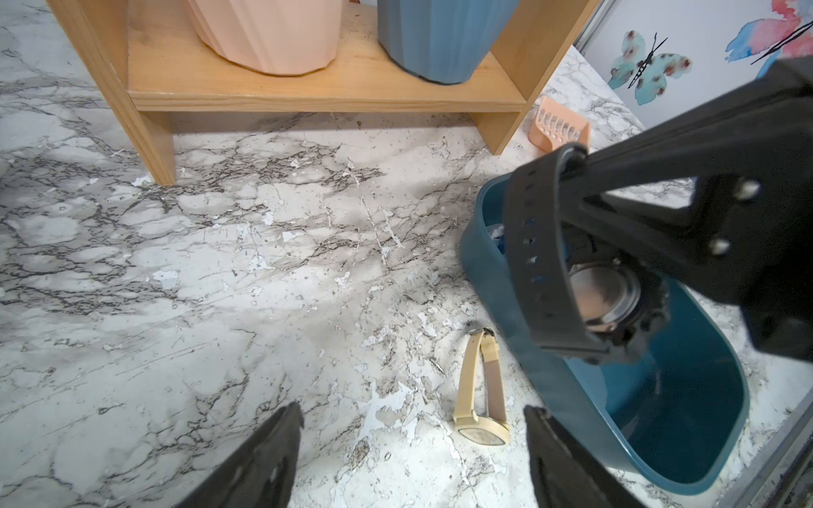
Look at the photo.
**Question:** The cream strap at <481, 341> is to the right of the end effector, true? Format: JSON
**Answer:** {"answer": true}

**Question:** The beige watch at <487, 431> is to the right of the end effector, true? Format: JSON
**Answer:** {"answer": true}

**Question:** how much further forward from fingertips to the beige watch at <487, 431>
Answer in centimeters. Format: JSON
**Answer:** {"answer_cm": 5.8}

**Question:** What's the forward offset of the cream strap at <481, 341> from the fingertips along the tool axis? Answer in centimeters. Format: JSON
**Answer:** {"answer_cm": 12.6}

